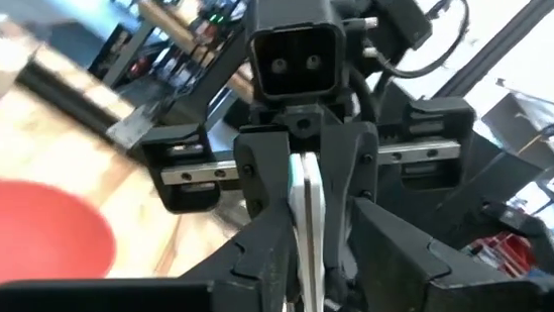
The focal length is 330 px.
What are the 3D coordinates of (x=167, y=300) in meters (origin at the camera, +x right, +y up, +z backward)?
(-0.012, -0.016, -0.035)

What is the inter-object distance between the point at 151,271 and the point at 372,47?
435 millimetres

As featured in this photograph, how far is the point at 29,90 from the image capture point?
0.601 meters

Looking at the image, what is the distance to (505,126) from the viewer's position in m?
4.047

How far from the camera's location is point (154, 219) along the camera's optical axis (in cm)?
56.7

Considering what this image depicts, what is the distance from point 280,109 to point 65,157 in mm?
494

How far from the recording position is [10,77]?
18.06 inches

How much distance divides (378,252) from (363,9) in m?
0.183

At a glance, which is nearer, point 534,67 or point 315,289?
point 315,289

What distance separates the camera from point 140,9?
6.756 feet

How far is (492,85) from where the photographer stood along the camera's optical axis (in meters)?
3.794

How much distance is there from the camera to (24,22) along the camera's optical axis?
1.637 feet

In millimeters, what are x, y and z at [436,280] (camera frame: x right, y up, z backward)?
(28, -22, -56)

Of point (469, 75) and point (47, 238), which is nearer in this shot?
point (47, 238)

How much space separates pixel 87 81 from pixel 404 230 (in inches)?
33.40

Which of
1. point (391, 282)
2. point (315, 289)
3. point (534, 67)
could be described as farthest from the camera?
point (534, 67)

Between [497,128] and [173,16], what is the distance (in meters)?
4.044

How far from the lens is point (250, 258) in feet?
0.216

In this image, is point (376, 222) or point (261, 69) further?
point (261, 69)

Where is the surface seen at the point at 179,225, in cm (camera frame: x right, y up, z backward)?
(-17.6, -12.6, -59.7)

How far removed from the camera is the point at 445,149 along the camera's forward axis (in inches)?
6.62

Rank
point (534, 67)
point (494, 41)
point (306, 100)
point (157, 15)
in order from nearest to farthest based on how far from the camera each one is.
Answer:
point (306, 100), point (494, 41), point (157, 15), point (534, 67)

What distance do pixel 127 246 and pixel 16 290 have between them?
1.645 ft
